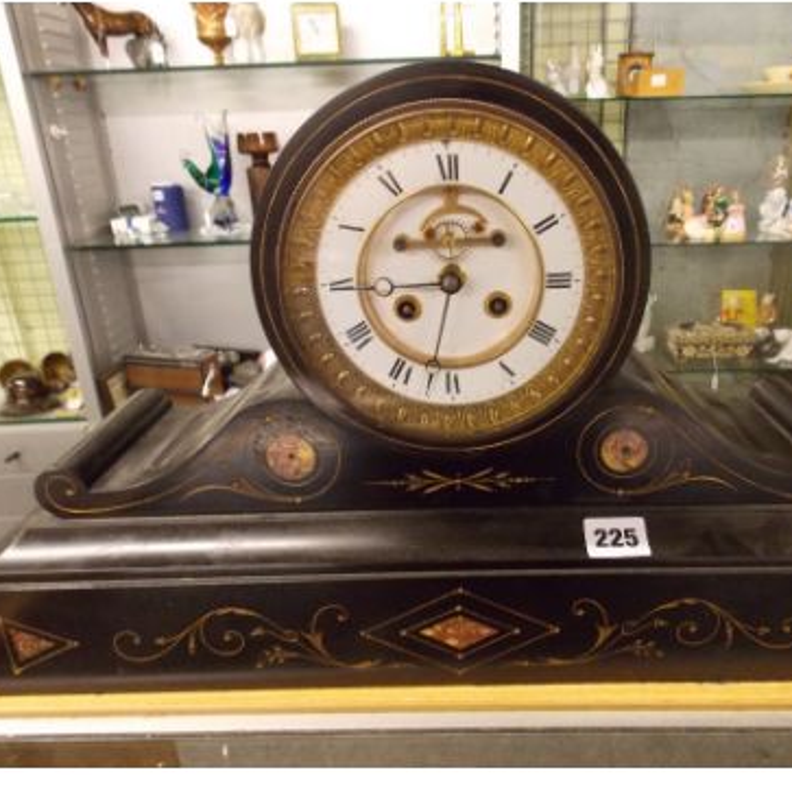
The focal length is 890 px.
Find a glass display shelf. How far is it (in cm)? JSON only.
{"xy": [245, 68], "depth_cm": 87.0}
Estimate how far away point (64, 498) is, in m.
0.479
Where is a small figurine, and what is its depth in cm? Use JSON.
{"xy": [217, 175], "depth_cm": 87.8}
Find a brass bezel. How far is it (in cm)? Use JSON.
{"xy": [564, 186], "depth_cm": 45.0}
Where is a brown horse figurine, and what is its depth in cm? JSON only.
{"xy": [114, 25], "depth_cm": 83.5}
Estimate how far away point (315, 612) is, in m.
0.476
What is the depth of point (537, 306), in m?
0.465
